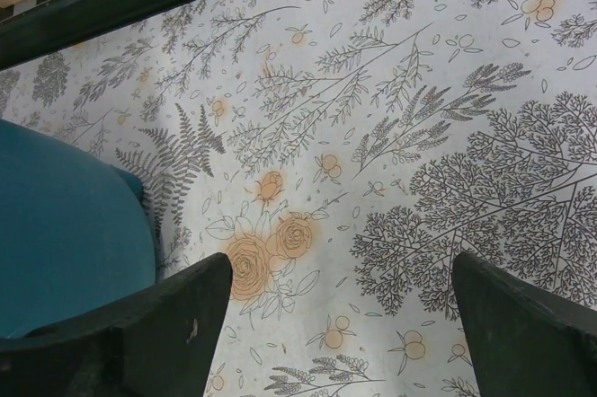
Advance the TCP 0.01 metres along its approach direction: would it remain short of the teal trash bin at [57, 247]?
A) Yes B) No
-> A
What is the lateral distance, with direction, from the gripper tips to the teal trash bin?
A) 0.149 metres left B) 0.149 metres right
-> A
